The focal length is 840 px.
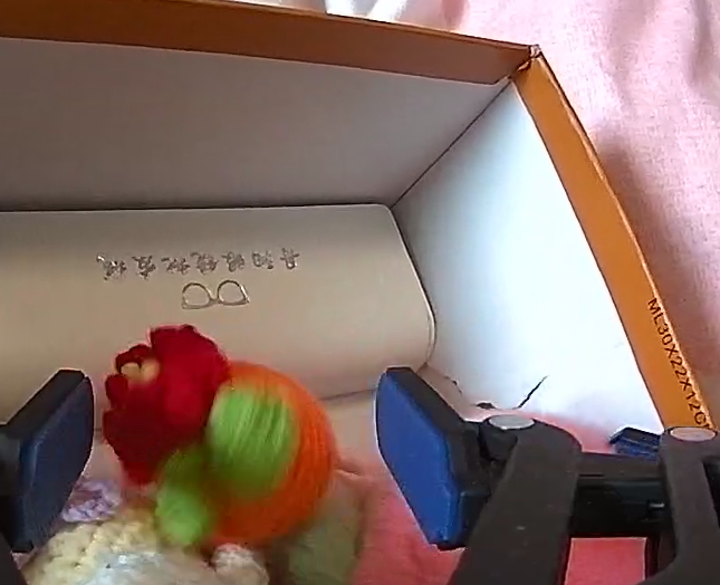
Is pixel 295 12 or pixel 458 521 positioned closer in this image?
pixel 458 521

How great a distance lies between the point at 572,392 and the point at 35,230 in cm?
16.3

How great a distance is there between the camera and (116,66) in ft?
0.602

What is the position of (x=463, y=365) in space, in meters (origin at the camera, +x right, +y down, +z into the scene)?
(0.035, 0.025, 0.278)

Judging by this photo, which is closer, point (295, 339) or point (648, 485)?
point (648, 485)

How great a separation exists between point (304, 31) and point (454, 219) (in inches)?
3.99

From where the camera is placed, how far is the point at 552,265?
0.245m

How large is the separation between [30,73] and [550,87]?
0.148m

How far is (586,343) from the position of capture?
0.237 meters

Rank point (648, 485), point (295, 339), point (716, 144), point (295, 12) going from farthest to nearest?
point (716, 144) > point (295, 339) > point (295, 12) > point (648, 485)

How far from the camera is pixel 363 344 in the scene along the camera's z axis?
10.55 inches

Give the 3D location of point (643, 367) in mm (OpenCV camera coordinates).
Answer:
(78, 22, 219)

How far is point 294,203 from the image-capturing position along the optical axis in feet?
0.909

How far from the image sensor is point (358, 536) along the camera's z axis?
0.606ft

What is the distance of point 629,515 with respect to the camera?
9.6 cm

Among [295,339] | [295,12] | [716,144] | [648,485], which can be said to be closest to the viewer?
[648,485]

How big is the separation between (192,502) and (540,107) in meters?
0.154

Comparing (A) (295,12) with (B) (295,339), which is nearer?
(A) (295,12)

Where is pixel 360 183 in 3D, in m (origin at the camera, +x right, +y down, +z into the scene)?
(0.000, -0.036, 0.279)

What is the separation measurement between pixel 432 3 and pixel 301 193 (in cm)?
12.7

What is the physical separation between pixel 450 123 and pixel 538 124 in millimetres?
30

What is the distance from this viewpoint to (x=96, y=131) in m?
0.204

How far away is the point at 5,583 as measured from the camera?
0.065 metres
